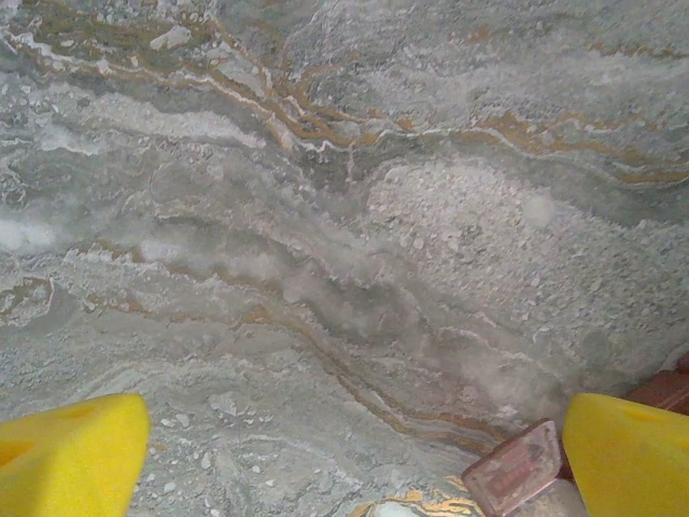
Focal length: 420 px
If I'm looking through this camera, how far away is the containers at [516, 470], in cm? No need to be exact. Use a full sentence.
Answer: The containers at [516, 470] is at a depth of 15 cm.
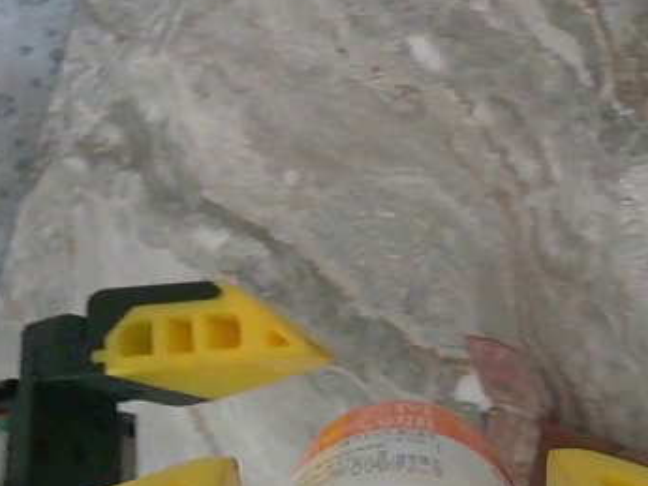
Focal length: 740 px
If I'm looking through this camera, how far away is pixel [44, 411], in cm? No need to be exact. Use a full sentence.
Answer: Pixel [44, 411] is at a depth of 22 cm.
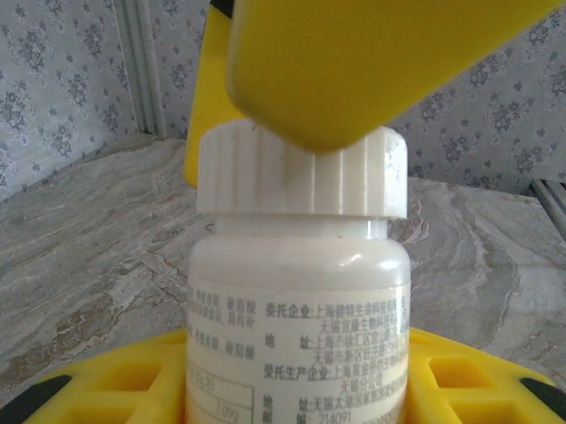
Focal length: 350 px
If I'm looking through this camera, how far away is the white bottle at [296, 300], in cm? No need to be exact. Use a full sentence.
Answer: The white bottle at [296, 300] is at a depth of 5 cm.
